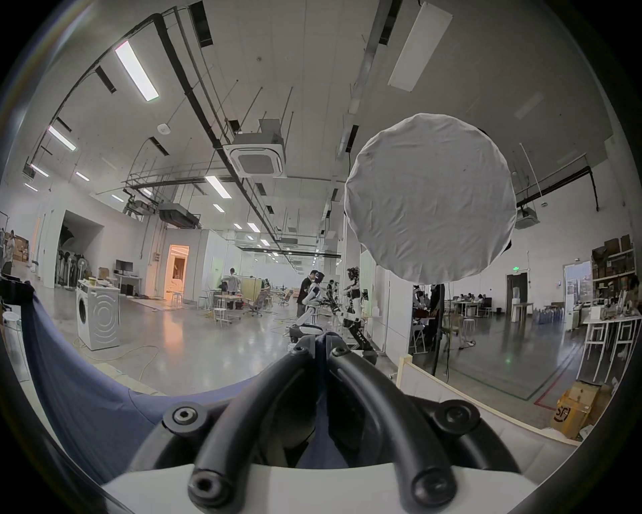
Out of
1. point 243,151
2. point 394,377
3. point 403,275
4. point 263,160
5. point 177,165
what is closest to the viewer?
point 403,275

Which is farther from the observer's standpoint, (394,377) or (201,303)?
(201,303)

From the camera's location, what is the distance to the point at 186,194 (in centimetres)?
607.5

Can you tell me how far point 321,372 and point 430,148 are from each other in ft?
2.711

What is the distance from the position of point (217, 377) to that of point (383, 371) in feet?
7.448

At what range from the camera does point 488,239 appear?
63.1 cm

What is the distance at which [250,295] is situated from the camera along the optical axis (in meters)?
6.419

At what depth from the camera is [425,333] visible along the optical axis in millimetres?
3315

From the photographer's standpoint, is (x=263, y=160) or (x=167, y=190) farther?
(x=167, y=190)

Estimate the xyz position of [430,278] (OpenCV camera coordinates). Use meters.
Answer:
(0.578, 0.112, 0.895)

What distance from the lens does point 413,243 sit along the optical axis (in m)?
0.856

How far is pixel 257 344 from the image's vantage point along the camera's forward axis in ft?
11.245

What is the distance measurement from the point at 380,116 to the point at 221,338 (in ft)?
20.094

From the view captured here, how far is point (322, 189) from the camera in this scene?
7.218 m

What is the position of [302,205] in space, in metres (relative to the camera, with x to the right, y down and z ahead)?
(-0.826, -2.281, 8.240)

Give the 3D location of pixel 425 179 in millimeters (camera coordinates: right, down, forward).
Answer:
(434, -321, 671)

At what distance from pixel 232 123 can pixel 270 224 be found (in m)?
4.642

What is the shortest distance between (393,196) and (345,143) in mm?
3603

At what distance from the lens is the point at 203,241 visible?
250.31 inches

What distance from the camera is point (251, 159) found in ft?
9.484

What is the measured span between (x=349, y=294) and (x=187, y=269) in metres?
6.498

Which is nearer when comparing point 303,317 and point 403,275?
point 403,275

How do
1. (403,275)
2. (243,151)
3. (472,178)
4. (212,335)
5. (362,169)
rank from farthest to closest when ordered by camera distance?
(212,335), (243,151), (403,275), (362,169), (472,178)
